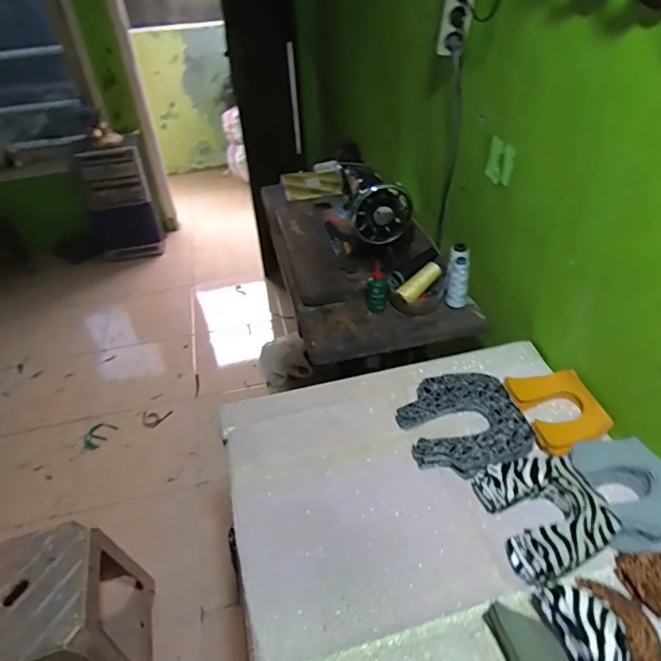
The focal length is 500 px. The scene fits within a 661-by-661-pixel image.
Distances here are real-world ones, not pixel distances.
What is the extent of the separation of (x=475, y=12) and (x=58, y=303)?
224.0 centimetres

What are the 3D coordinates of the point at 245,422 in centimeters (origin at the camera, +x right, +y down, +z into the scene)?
(-14.6, 15.7, 85.0)

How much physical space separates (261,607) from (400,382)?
1.435 ft

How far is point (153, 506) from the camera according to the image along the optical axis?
1555 millimetres

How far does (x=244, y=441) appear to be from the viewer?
2.691ft

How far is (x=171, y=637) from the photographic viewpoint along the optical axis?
4.108 ft

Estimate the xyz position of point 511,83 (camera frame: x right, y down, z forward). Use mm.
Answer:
(329, -449, 903)

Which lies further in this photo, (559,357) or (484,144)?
(484,144)

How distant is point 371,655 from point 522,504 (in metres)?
0.30

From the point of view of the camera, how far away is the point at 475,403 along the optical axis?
0.85 metres

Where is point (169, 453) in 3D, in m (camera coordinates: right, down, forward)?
(-0.548, 0.418, 1.691)

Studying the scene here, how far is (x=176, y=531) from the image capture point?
1.48 meters

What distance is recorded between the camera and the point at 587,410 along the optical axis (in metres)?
0.81

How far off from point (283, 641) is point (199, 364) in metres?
1.56

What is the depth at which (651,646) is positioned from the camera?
0.56 metres

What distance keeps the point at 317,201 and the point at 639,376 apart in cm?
103.1

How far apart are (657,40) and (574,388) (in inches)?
20.23

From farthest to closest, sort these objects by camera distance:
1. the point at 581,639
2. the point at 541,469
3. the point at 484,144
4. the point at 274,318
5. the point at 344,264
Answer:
the point at 274,318, the point at 344,264, the point at 484,144, the point at 541,469, the point at 581,639

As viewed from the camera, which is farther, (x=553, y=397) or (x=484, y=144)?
(x=484, y=144)

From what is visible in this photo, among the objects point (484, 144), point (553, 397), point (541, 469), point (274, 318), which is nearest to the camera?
point (541, 469)

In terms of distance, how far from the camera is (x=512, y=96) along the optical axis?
911mm

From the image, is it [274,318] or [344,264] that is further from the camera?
[274,318]

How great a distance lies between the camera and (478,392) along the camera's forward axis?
85.6 centimetres
